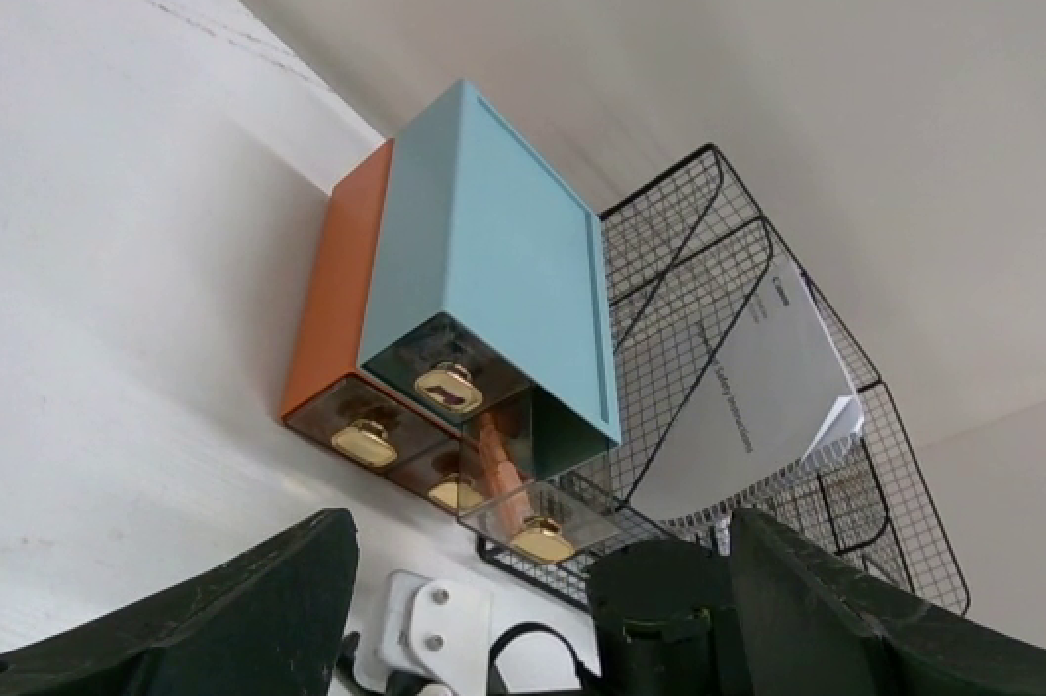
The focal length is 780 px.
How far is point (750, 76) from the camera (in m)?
0.680
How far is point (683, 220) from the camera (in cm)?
76.1
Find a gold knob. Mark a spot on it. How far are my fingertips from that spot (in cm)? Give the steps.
Where the fingertips would meet: at (536, 524), depth ≈ 14.9 cm
Gold knob: at (360, 439), depth ≈ 46.1 cm
Ahead = object depth - fingertip depth = 46.1 - 14.9 = 31.2 cm
Right of the fingertips ≈ -11.7 cm
Down from the fingertips ≈ -1.6 cm
Total distance = sqrt(ahead^2 + right^2 + down^2) = sqrt(31.2^2 + (-11.7)^2 + (-1.6)^2) = 33.4 cm
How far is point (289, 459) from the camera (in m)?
0.469
